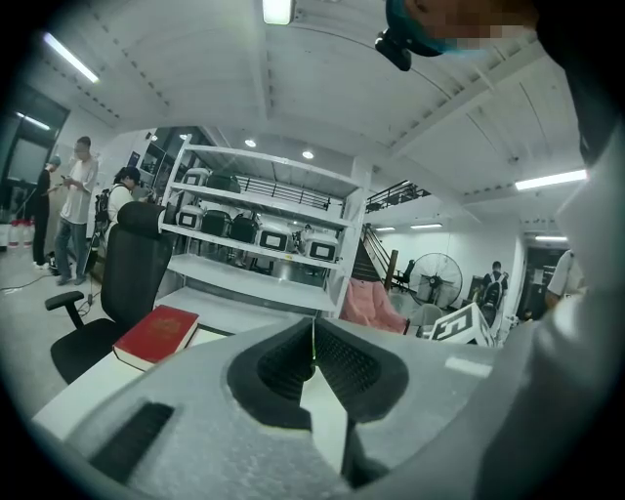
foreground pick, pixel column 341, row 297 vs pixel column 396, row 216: pixel column 341, row 297
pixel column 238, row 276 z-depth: 5.0 feet
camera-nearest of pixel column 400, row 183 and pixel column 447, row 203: pixel column 447, row 203
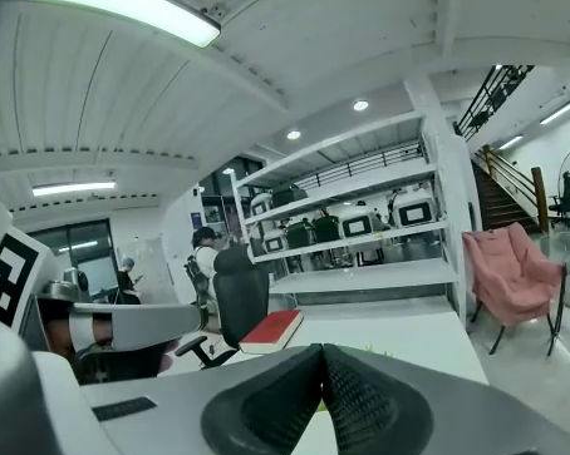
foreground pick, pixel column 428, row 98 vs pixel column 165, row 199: pixel column 428, row 98
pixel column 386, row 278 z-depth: 4.7 feet
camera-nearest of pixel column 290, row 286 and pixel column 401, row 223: pixel column 401, row 223
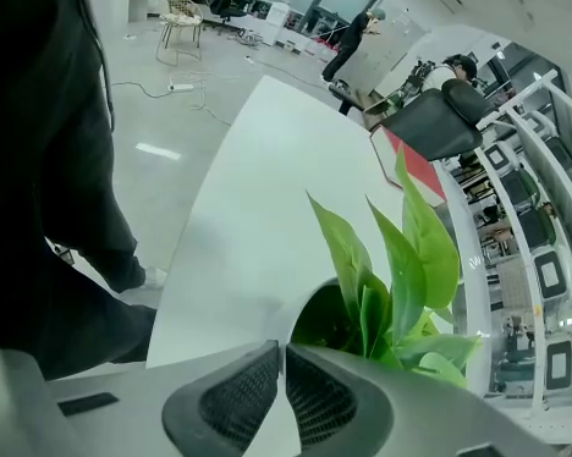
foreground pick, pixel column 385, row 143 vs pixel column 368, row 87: pixel column 385, row 143
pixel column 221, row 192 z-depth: 0.7 feet
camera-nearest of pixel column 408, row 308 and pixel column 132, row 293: pixel column 408, row 308
